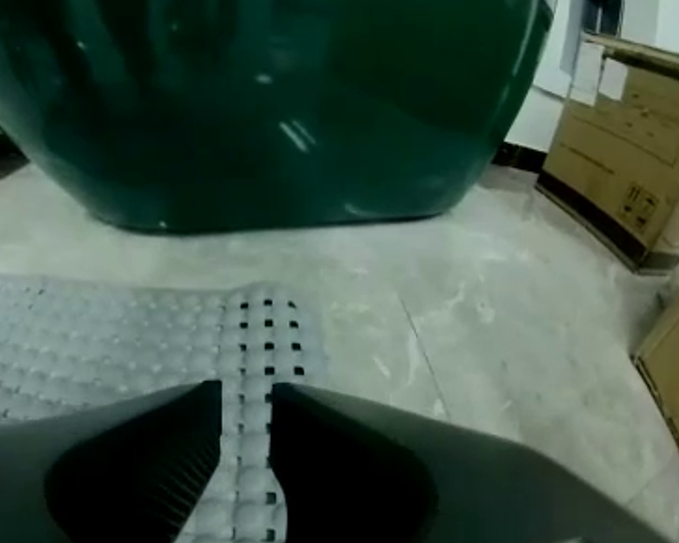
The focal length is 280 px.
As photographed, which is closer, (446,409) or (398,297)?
(446,409)

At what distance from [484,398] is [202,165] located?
0.419m

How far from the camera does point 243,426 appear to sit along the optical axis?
0.211 meters

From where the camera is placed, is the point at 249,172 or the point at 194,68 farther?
the point at 249,172

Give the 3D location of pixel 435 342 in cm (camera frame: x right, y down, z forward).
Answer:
(11.3, 8.1, 33.4)

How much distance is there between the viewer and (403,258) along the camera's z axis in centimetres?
45.0

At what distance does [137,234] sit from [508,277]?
61.1cm

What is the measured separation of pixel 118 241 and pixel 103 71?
254 millimetres

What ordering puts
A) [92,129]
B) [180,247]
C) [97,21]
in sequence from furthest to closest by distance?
[180,247] > [92,129] > [97,21]

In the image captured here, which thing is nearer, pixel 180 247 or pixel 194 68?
pixel 194 68

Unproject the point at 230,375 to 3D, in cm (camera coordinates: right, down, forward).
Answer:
(-9.7, 9.9, 24.0)

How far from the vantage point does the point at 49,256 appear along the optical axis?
277 mm

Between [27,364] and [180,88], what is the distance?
34.0 cm

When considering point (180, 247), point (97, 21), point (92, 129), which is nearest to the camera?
point (97, 21)

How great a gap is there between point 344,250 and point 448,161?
0.732 ft

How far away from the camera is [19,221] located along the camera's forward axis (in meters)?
0.312

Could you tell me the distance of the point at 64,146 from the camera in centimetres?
22.2

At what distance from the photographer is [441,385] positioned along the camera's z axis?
292 millimetres

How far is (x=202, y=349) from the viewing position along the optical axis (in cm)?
25.1

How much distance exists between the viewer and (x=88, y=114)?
0.206 metres

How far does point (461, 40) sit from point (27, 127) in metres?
0.560

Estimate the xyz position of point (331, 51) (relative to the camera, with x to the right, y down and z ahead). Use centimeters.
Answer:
(0.4, -22.9, 25.2)

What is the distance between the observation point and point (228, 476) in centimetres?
17.8
